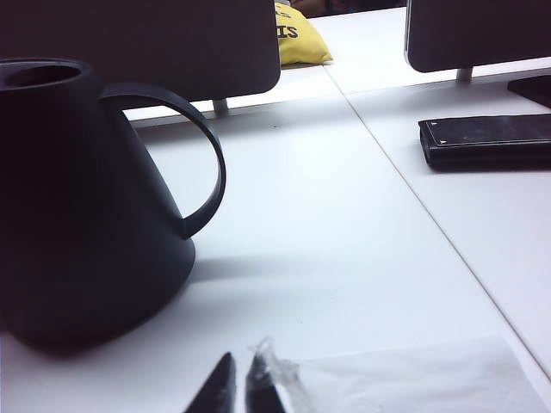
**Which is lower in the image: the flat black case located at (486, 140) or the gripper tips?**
The gripper tips

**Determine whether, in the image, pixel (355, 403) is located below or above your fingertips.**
Below

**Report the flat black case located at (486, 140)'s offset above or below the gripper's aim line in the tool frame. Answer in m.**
Down: 0.077 meters

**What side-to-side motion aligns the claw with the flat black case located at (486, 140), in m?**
Right: 0.220 meters

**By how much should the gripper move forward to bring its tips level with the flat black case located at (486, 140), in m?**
Roughly 0.332 meters

